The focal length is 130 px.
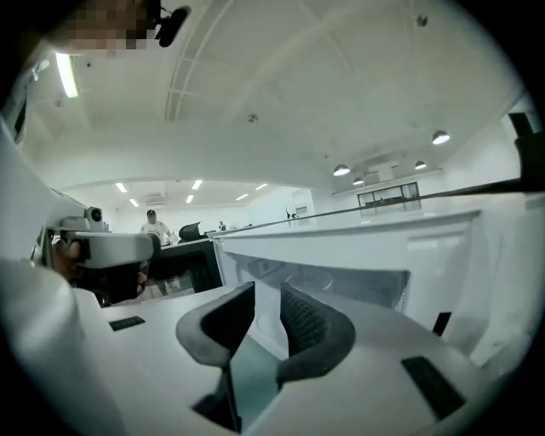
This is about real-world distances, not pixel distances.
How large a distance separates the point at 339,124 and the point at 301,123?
1.203 metres

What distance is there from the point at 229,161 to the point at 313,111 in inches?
94.87

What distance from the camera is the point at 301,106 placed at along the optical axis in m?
2.407

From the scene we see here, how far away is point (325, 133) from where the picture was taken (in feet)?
11.000

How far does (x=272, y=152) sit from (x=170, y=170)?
261.5 cm

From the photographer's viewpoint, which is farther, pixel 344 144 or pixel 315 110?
pixel 344 144

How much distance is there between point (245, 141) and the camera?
287.6 centimetres

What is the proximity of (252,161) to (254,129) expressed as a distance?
83.6 cm

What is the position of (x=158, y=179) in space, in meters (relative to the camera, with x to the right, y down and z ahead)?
(-2.135, -0.721, 1.899)

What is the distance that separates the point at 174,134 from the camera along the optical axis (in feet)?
6.278

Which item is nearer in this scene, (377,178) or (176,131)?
(176,131)

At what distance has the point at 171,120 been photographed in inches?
69.99

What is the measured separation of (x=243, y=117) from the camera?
2426 mm

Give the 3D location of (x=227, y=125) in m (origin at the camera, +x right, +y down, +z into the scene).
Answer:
(-1.038, -2.144, 2.532)

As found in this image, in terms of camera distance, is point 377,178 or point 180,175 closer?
point 180,175

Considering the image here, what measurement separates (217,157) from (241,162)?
0.580 m

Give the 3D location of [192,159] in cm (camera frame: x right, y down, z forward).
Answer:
(-162.5, -117.2, 222.5)

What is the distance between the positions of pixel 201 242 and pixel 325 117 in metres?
4.027

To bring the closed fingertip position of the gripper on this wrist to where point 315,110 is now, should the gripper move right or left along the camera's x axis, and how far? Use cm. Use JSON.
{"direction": "right", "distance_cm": 106.2}

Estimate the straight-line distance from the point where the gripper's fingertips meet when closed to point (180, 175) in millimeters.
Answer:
2830

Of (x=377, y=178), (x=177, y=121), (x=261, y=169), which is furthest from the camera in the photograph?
(x=377, y=178)

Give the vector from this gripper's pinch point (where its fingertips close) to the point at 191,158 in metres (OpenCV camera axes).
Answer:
(-1.630, -1.239, 2.102)

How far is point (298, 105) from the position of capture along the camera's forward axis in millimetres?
2352

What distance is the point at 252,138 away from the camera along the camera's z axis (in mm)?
2961

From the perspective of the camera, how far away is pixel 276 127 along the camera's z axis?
2940 millimetres

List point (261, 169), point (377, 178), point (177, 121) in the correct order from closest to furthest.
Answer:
point (177, 121) → point (261, 169) → point (377, 178)
